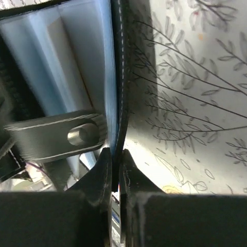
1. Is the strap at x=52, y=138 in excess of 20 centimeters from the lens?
No
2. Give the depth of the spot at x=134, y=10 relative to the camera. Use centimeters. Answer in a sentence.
From the viewpoint of this photo, the spot at x=134, y=10 is 9.8 centimeters away.
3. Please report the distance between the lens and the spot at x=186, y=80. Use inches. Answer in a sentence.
In this image, the depth of the spot at x=186, y=80 is roughly 3.7 inches.
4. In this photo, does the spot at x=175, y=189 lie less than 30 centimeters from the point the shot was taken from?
Yes
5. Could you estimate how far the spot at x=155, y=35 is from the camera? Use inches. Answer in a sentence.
The spot at x=155, y=35 is at a depth of 3.8 inches.
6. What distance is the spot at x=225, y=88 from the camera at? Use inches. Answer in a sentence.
The spot at x=225, y=88 appears at a camera distance of 3.2 inches.
